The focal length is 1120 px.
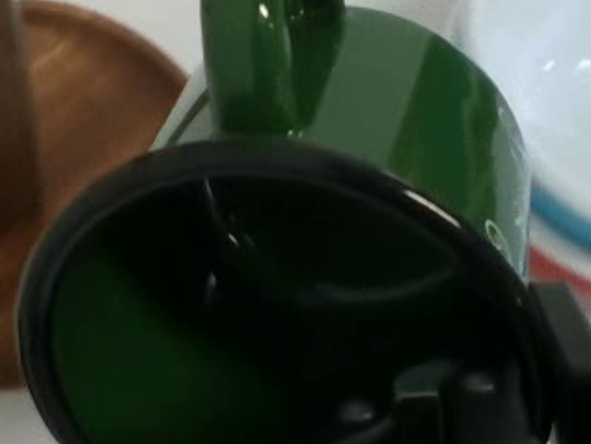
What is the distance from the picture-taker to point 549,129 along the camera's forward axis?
41.1cm

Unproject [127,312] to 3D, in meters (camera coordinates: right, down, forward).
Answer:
(-0.031, 0.017, 0.209)

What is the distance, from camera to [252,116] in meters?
0.16

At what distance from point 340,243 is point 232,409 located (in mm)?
39

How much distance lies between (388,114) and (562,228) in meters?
0.18

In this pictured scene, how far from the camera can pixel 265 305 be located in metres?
0.23

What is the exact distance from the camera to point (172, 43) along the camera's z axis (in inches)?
17.04

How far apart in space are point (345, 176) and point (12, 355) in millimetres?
235

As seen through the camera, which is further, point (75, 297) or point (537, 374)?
point (75, 297)

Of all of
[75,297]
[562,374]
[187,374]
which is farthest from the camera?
[187,374]

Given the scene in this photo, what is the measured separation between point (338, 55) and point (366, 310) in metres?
0.06

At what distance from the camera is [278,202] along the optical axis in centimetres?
22.8

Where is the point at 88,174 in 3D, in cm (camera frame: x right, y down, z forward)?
(-7.1, -1.7, 39.3)

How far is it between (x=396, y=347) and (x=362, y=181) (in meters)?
0.07

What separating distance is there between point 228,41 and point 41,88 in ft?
0.83

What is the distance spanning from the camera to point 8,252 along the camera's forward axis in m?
0.38

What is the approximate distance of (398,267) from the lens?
225mm

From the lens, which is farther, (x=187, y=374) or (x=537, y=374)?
(x=187, y=374)

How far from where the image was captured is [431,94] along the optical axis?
0.628 ft

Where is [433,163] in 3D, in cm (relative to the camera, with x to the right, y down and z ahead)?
(2.1, -0.9, 17.1)

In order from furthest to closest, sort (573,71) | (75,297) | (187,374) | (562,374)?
(573,71)
(187,374)
(75,297)
(562,374)

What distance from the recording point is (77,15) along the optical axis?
409mm

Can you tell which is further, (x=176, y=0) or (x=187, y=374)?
(x=176, y=0)
